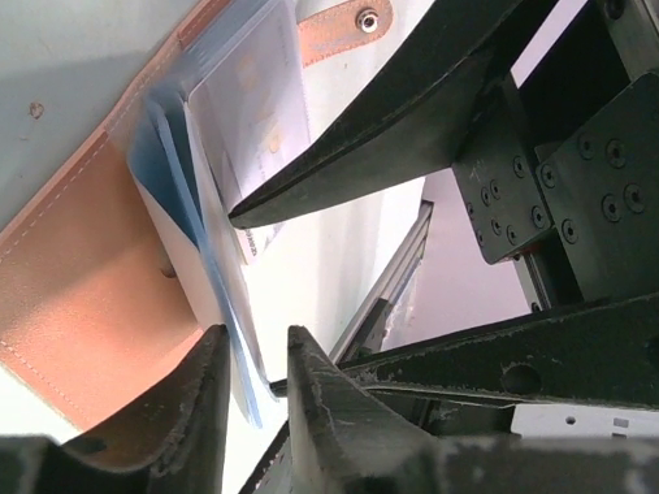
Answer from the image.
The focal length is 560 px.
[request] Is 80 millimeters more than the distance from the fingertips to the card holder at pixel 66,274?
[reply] yes
